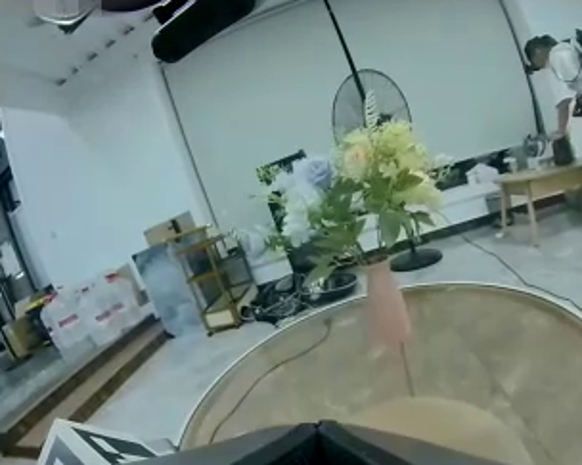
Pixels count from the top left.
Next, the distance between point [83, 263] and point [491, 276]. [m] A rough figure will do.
3.8
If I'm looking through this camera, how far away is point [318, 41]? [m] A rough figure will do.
2.4
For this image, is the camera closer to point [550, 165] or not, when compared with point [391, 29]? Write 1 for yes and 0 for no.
1
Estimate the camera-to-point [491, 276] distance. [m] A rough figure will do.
1.3
